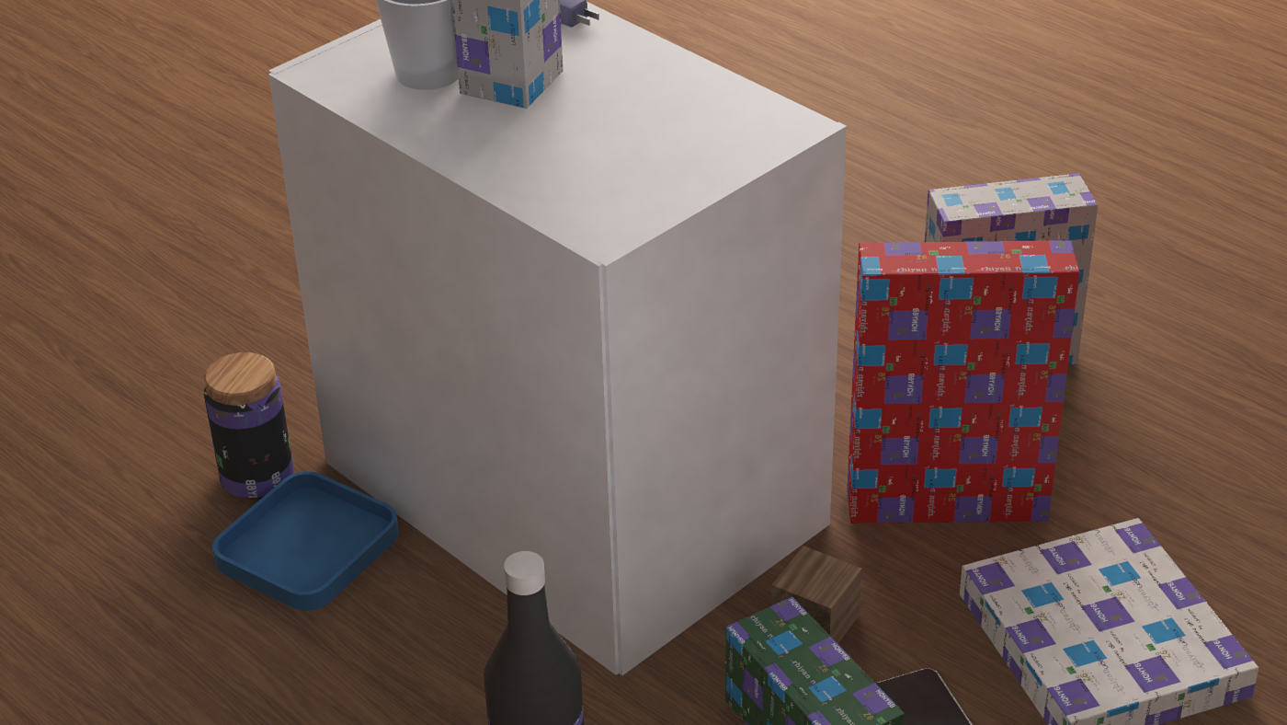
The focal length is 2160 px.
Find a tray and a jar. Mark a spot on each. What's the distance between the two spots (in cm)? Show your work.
Tray: at (305, 540), depth: about 207.9 cm
Jar: at (247, 424), depth: about 206.9 cm
Offset across the image: about 12.4 cm
Depth offset = 207.9 - 206.9 = 1.0 cm
Distance = sqrt(offset across the image^2 + depth offset^2) = sqrt(12.4^2 + 1.0^2) = 12.4 cm
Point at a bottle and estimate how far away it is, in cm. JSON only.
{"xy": [531, 657], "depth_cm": 164.2}
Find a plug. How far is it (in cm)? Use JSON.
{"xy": [575, 12], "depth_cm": 194.5}
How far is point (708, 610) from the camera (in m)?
1.991
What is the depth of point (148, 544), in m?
2.084
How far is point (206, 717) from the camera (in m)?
1.904
